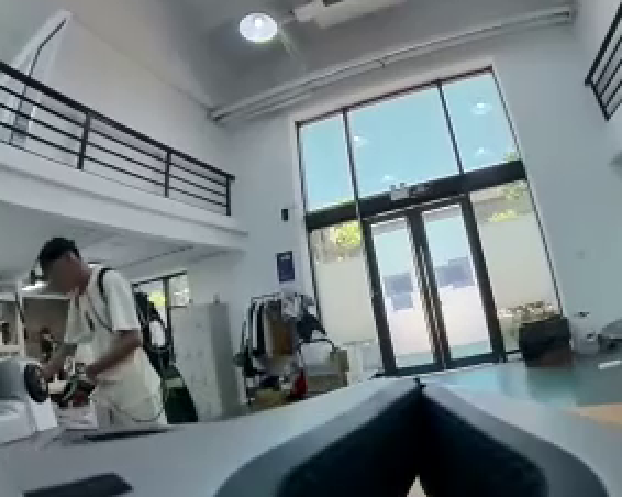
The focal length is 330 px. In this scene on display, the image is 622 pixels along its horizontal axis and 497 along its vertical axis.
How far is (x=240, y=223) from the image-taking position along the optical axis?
5467 millimetres

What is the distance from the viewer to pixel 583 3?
258.6cm

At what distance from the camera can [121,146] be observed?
4169mm

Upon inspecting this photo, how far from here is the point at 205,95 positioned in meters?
5.427

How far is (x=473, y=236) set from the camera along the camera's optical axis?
3984 millimetres

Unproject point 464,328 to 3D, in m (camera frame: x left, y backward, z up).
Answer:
(-1.932, -3.949, -1.085)

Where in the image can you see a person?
(104,344)

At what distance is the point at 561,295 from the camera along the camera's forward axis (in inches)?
125.11

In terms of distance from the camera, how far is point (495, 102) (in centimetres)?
395.3

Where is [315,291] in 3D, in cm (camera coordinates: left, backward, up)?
(-5.5, -504.4, -63.4)

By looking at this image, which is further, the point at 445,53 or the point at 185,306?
the point at 185,306

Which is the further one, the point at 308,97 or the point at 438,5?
the point at 308,97

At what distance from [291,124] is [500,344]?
14.957 feet

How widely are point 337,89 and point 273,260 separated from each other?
9.272 feet

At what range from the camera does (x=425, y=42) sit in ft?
12.884

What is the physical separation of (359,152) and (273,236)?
1.818 m

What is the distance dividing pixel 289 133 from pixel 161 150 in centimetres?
194.0
